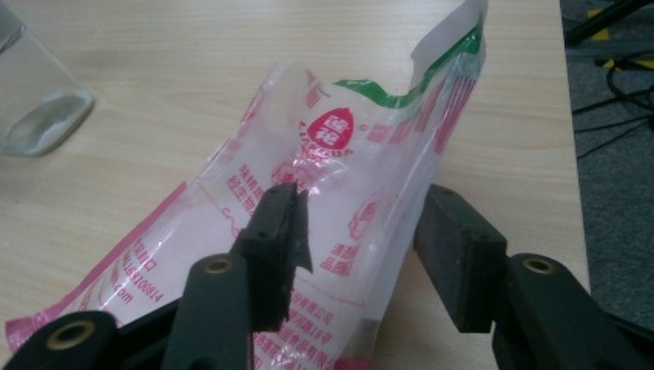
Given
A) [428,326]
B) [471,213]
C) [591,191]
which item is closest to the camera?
[471,213]

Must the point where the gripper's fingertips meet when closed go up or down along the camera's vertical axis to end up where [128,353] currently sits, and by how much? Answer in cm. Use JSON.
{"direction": "down", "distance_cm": 2.3}

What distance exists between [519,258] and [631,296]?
3.353 ft

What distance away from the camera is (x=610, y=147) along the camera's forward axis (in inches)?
40.12

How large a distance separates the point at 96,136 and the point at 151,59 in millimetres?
93

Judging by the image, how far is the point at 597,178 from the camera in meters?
0.972

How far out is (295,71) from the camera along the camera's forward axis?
0.234 meters

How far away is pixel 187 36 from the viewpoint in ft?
1.030

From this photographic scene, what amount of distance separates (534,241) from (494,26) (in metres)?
0.164

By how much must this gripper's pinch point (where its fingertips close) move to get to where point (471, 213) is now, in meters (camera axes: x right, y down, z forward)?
(0.026, 0.000, -0.033)

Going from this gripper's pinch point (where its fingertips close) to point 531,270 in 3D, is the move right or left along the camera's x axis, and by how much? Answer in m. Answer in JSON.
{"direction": "right", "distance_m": 0.030}

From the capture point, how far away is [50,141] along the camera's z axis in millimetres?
248

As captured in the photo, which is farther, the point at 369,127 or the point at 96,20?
the point at 96,20

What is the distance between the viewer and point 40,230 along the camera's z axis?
8.18 inches

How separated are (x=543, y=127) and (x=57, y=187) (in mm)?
307

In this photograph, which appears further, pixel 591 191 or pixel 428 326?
pixel 591 191

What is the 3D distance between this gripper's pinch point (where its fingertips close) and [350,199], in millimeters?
51

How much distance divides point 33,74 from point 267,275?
26.7cm

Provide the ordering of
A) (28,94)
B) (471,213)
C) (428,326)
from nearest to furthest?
1. (471,213)
2. (428,326)
3. (28,94)

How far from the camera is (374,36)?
256 millimetres

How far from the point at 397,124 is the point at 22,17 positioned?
51.5cm

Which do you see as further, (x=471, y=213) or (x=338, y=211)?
(x=338, y=211)

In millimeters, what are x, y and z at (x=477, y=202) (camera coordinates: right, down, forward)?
(74, 9, 163)

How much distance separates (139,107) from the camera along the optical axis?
262 millimetres

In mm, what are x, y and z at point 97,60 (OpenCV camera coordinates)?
(-221, -120, 321)

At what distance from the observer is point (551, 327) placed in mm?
51

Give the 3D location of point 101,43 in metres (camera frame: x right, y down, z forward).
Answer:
(-0.232, -0.145, 0.342)
